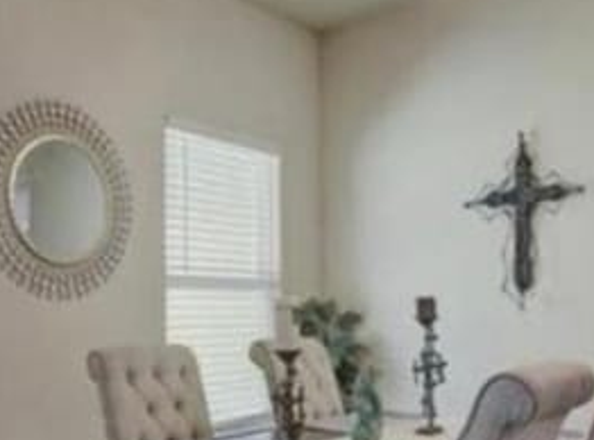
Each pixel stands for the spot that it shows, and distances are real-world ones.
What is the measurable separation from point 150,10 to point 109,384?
6.03 ft

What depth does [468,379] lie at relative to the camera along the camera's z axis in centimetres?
369

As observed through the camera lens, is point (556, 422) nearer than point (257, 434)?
Yes

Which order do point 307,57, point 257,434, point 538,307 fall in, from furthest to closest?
point 307,57 → point 538,307 → point 257,434

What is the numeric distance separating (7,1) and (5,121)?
17.6 inches

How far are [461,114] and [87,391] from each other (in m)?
2.15

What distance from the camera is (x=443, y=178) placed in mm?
3892

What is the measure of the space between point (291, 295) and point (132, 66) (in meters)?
1.48

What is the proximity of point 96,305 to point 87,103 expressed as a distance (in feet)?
2.67

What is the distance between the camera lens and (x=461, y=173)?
383 cm

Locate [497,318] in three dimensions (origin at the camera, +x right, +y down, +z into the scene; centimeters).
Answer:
(89, 46, 364)

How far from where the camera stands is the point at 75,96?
3090 mm

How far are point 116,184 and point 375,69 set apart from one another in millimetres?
1654

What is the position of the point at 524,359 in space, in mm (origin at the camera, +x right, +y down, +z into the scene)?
(989, 625, 3551)

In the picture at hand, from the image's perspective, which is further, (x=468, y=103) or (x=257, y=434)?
(x=468, y=103)

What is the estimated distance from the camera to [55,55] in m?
3.02

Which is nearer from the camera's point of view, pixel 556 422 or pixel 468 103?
pixel 556 422

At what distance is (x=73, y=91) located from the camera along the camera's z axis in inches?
121

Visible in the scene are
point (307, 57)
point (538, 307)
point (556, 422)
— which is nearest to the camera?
point (556, 422)

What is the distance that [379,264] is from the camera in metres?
4.10

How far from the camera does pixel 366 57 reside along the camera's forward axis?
429 centimetres

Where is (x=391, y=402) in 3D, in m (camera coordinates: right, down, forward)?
(0.47, 0.94, 4.01)

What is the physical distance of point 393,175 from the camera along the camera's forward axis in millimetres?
4103
